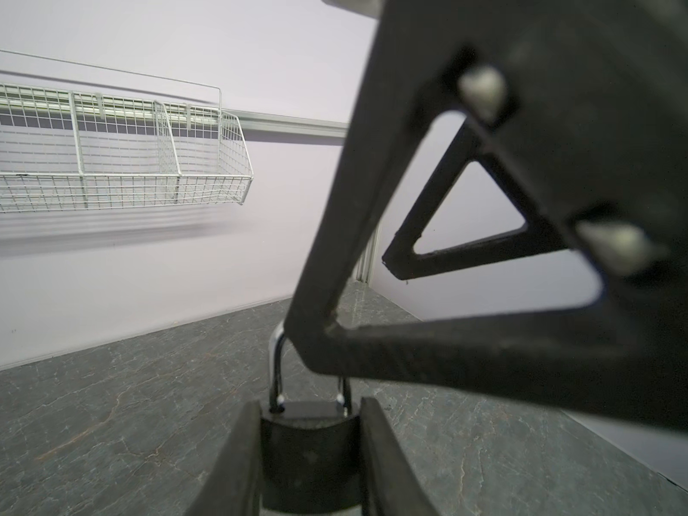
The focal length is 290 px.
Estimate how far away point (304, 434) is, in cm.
8.5
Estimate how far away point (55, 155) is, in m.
0.437
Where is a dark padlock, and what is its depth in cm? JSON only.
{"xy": [309, 432], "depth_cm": 8.5}
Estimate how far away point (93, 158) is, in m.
0.463
